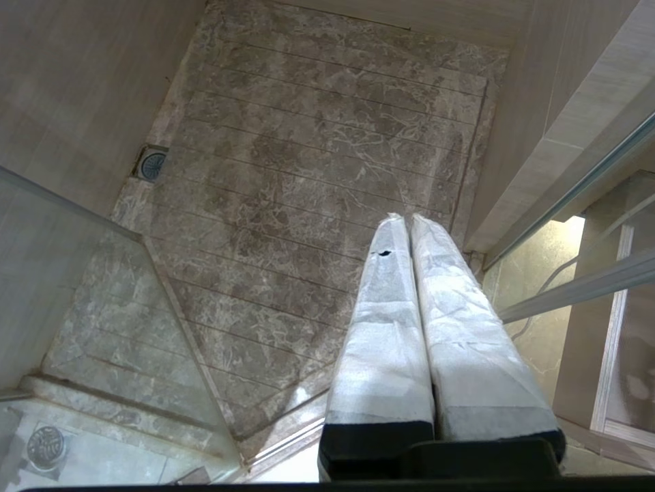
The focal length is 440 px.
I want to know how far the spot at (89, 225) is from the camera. 873 millimetres
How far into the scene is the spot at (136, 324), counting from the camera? 980 millimetres
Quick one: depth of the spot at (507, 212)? 676 millimetres
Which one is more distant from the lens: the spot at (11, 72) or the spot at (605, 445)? the spot at (11, 72)
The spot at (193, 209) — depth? 1031 millimetres
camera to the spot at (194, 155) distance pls 1068 millimetres
